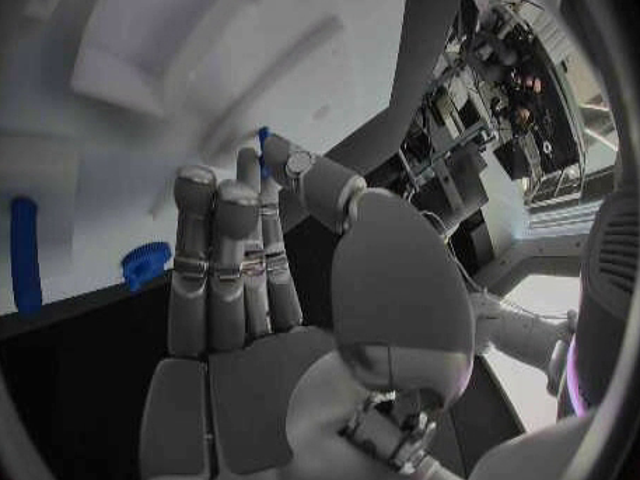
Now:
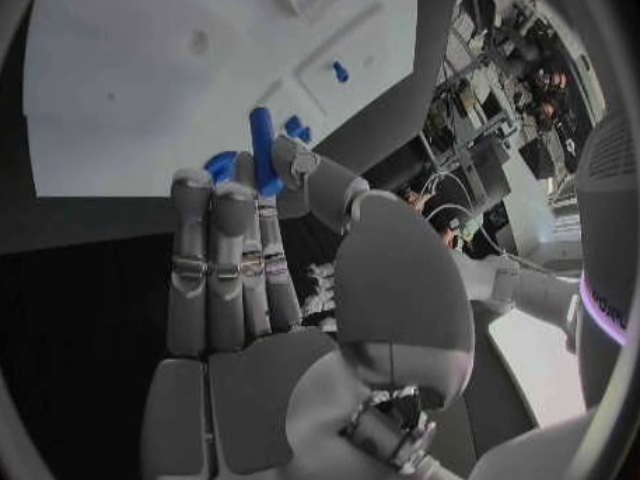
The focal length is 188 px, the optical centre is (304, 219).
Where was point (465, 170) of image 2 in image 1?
[442, 180]
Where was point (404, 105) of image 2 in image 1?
[377, 138]
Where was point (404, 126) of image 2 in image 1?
[377, 154]
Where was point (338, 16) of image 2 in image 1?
[249, 56]
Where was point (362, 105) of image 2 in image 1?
[320, 153]
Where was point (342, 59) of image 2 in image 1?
[275, 119]
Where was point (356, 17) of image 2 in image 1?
[289, 50]
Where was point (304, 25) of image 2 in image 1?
[185, 93]
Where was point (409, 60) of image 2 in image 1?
[385, 94]
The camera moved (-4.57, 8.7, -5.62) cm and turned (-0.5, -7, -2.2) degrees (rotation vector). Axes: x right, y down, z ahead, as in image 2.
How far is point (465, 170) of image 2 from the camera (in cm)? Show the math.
In image 1: (442, 180)
Lens distortion: too large to triangulate
Depth by eye ≈ 92.8 cm
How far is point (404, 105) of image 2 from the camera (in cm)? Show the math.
In image 1: (377, 138)
Lens distortion: too large to triangulate
Depth by eye ≈ 35.3 cm
